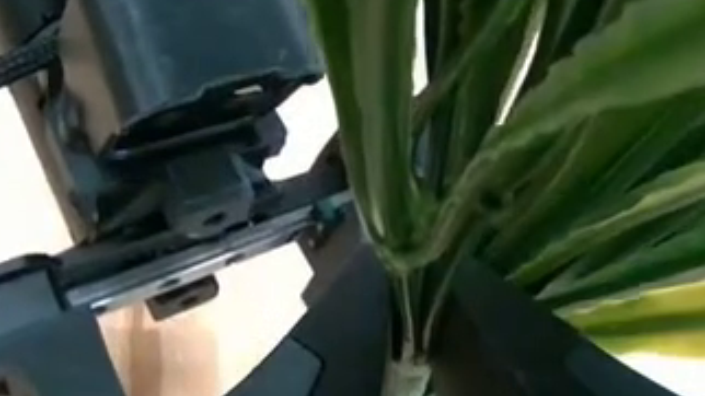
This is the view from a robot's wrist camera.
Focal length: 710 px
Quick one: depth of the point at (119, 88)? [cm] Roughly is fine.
about 15 centimetres

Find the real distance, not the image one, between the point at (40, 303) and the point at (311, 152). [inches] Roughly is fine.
about 8 inches

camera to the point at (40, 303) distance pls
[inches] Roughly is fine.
about 6 inches

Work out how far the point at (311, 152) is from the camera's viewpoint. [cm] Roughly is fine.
about 34 centimetres

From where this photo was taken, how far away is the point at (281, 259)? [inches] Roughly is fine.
about 12 inches

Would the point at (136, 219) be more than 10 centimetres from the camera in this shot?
yes

